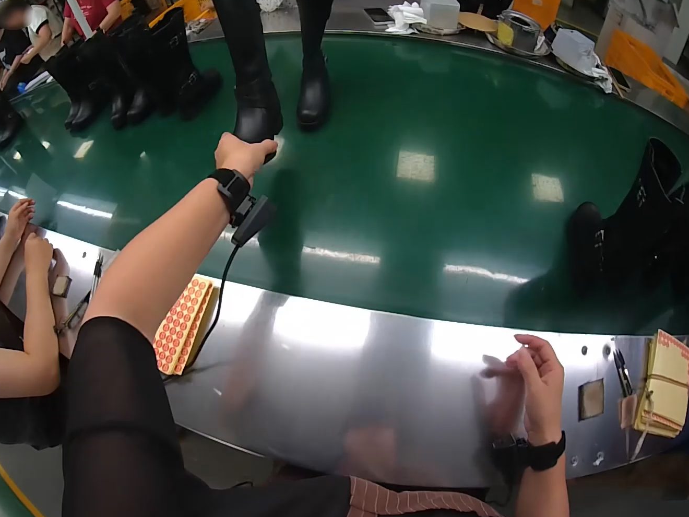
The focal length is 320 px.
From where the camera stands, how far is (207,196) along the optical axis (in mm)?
325

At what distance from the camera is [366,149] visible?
67.70 inches

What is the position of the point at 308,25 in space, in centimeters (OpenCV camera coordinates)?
(-6.6, -46.2, 51.0)

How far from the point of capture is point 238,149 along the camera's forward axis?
1.249 feet

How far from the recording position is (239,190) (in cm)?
36.2

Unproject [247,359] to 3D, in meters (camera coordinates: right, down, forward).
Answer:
(-0.173, 0.185, 0.542)

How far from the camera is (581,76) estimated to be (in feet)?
2.431

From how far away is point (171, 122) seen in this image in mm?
727

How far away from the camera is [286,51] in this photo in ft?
3.815

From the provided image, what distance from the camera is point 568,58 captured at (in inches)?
28.35

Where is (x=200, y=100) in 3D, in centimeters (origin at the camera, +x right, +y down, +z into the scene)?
(-38.2, -41.6, 71.1)

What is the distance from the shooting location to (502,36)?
75.6cm
